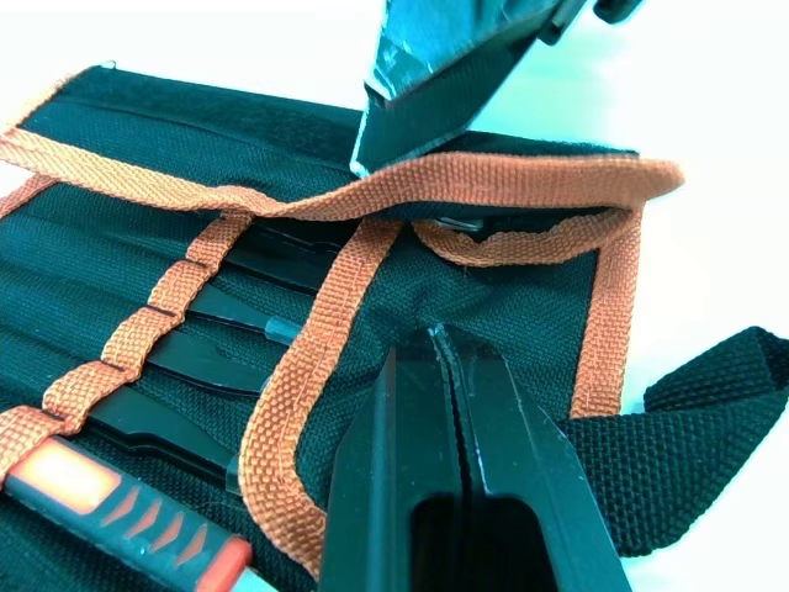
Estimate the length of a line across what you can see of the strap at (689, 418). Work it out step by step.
True size ≈ 2.2 cm
Opposite edges: (668, 376), (724, 489)
Apparent size = sqrt((724 - 668)^2 + (489 - 376)^2) = 126 px
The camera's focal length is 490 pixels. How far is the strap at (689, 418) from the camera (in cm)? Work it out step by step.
Depth = focal length * true size / apparent size = 490 * 2.2 / 126 = 8.6 cm
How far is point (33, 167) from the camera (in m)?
0.122
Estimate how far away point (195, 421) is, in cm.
9.2
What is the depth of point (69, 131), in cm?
13.1
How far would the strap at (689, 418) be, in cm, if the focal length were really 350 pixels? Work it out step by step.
Depth = focal length * true size / apparent size = 350 * 2.2 / 126 = 6.1 cm
